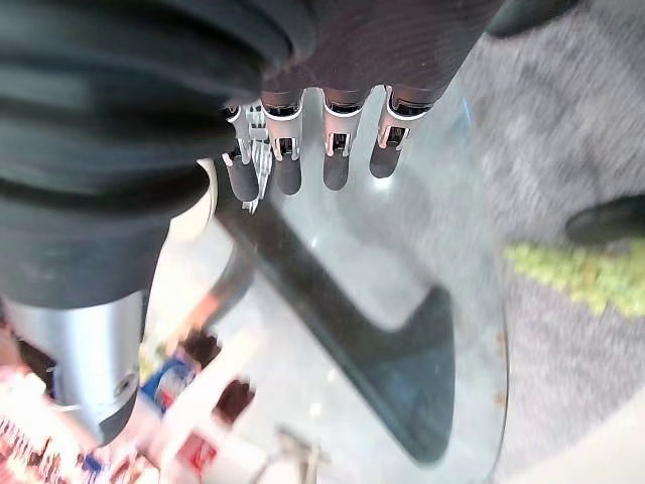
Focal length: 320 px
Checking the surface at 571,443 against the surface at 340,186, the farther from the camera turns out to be the surface at 571,443.
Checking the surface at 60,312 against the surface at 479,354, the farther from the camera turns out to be the surface at 479,354.
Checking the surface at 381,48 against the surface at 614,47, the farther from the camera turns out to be the surface at 614,47.
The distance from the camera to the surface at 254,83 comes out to 6 cm.
